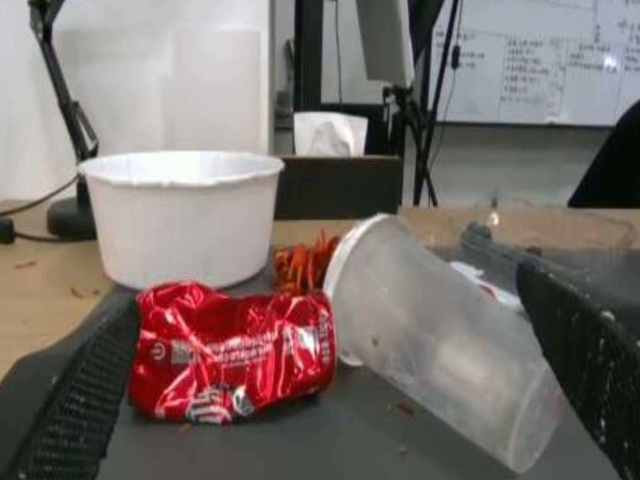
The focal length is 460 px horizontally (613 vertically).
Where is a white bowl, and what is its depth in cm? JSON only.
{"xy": [180, 215], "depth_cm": 42.2}
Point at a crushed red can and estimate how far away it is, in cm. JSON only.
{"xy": [220, 358], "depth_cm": 28.6}
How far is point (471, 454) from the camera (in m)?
0.256
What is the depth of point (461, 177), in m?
2.804
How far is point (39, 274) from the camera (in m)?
0.512
